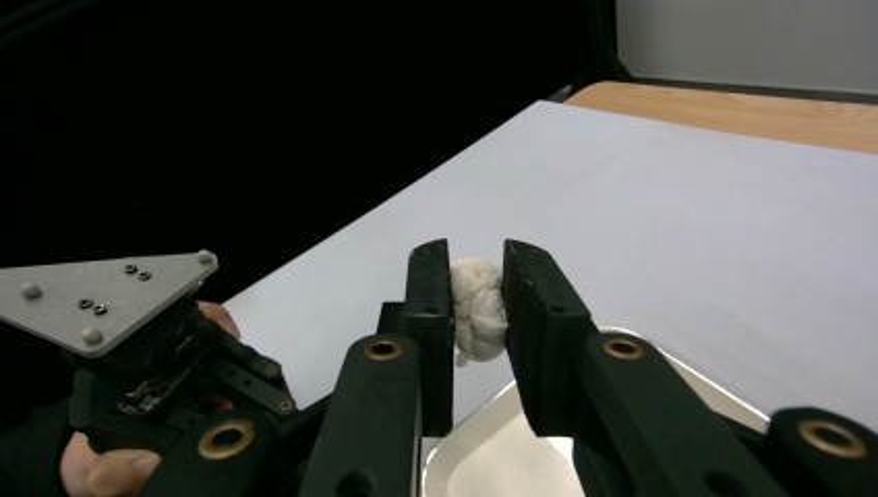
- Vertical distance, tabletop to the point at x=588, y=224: 0 cm
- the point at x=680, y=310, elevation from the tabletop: 0 cm
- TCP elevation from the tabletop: 16 cm
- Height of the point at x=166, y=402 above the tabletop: 13 cm
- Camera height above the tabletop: 23 cm
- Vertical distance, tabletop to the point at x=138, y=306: 17 cm
